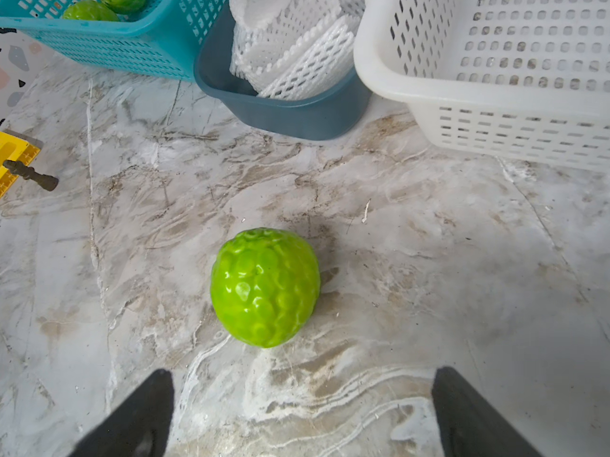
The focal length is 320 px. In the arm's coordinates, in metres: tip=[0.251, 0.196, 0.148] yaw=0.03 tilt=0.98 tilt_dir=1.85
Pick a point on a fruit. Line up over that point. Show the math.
Fruit: pixel (264, 287)
Where the gripper would land: (377, 381)
Offset right in the image ≈ -0.051 m
Offset up in the image ≈ 0.047 m
Image right, in the arm's axes = (cos(yaw), sin(yaw)) = (cos(0.03), sin(0.03)) = (1.000, 0.030)
Image up, in the arm's axes = (-sin(yaw), cos(yaw)) = (-0.030, 1.000)
Move = offset right × image right + offset up × image up = -0.051 × (1.000, 0.030) + 0.047 × (-0.030, 1.000) = (-0.052, 0.045) m
New position = tip + move = (0.251, 0.196) + (-0.052, 0.045) = (0.199, 0.241) m
Distance to move = √((-0.052)² + 0.045²) = 0.069 m
Lined up before moving (within 0.02 m)? 0.069 ≥ 0.02, so no
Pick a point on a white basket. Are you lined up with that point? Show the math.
White basket: pixel (568, 44)
Where the gripper would land: (377, 381)
Offset right in the image ≈ 0.166 m
Offset up in the image ≈ 0.213 m
Image right, in the arm's axes = (cos(yaw), sin(yaw)) = (cos(0.03), sin(0.03)) = (1.000, 0.030)
Image up, in the arm's axes = (-sin(yaw), cos(yaw)) = (-0.030, 1.000)
Move = offset right × image right + offset up × image up = 0.166 × (1.000, 0.030) + 0.213 × (-0.030, 1.000) = (0.160, 0.218) m
New position = tip + move = (0.251, 0.196) + (0.160, 0.218) = (0.411, 0.414) m
Distance to move = √(0.160² + 0.218²) = 0.270 m
Lined up (within 0.02 m)? 0.270 ≥ 0.02, so no
